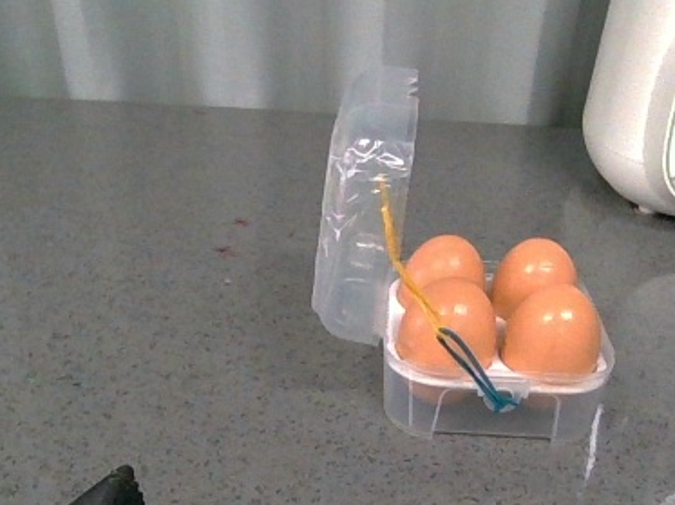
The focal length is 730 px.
Suppose the egg at (551, 341) is centered in the frame; which way should the camera turn to center the lid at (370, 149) instead, left or right?
Answer:
left
If you stood opposite the camera facing the lens, which side is the egg at (551, 341) on, right or left?
Answer:
left
If rows were numbered upward starting from the bottom edge, which of the lid or the egg at (551, 341) would be in a higher-numbered row?
Answer:
the lid
